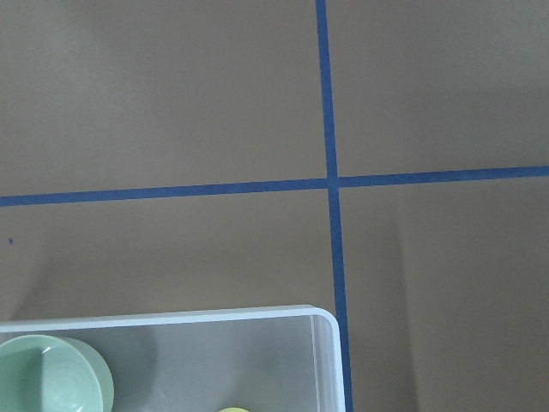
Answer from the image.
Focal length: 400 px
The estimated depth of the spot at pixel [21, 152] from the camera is 40.1 cm.
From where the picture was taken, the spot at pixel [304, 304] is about 36.3 cm away.
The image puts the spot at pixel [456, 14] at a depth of 38.6 cm.
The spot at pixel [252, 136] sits 38.6 cm from the camera.
